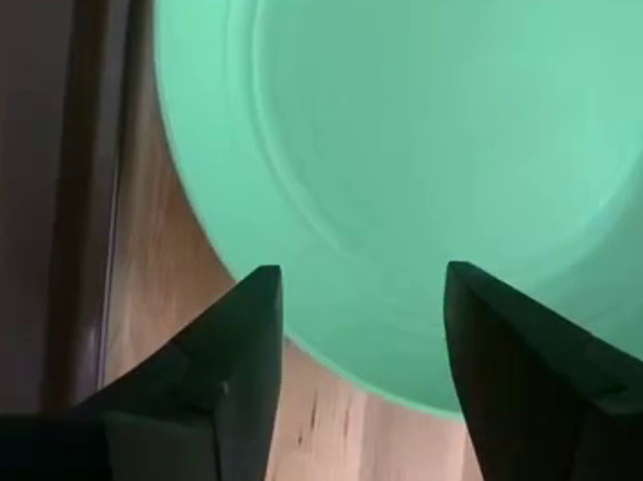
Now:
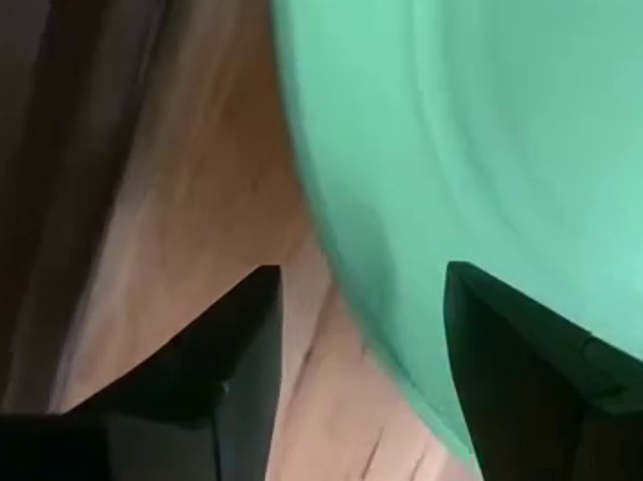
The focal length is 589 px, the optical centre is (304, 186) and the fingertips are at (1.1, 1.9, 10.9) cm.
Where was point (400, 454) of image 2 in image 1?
[332, 406]
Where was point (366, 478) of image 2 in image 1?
[314, 428]
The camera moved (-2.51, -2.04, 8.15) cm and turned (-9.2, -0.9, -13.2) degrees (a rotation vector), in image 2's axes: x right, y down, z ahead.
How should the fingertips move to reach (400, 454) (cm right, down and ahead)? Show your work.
In image 1: (332, 406)
Lens distortion: small
Corrected for the turn = (332, 406) rotated by (9.2, 0.9, 13.2) degrees = (302, 306)
Parallax in y = 306 - 454 = -148 px
Pixels from centre = 306 - 186 = 120 px
Depth = (focal length * move down - pixels from centre * move ahead) / parallax = (589 * (-2.04) - 120 * 8.15) / (-148) = (-1201.56 - 978) / (-148) = -2179.56 / (-148) = 14.7 cm
Right of the camera = (x - centre x) * depth / focal length = (400 - 304) * 14.7 / 589 = 2.4 cm
Down from the camera = (y - centre y) * depth / focal length = (454 - 186) * 14.7 / 589 = 6.7 cm
From the fingertips = (right, down, depth) - fingertips = (2.4, 6.7, 14.7) - (1.1, 1.9, 10.9) = (1.3, 4.8, 3.8) cm
Between the fingers? no
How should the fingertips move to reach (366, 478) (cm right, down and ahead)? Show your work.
In image 1: (314, 428)
Lens distortion: small
Corrected for the turn = (314, 428) rotated by (9.2, 0.9, 13.2) degrees = (280, 321)
Parallax in y = 321 - 478 = -157 px
Pixels from centre = 321 - 186 = 135 px
Depth = (focal length * move down - pixels from centre * move ahead) / parallax = (589 * (-2.04) - 135 * 8.15) / (-157) = (-1201.56 - 1100.25) / (-157) = -2301.81 / (-157) = 14.7 cm
Right of the camera = (x - centre x) * depth / focal length = (366 - 304) * 14.7 / 589 = 1.5 cm
Down from the camera = (y - centre y) * depth / focal length = (478 - 186) * 14.7 / 589 = 7.3 cm
From the fingertips = (right, down, depth) - fingertips = (1.5, 7.3, 14.7) - (1.1, 1.9, 10.9) = (0.4, 5.4, 3.8) cm
Between the fingers? no
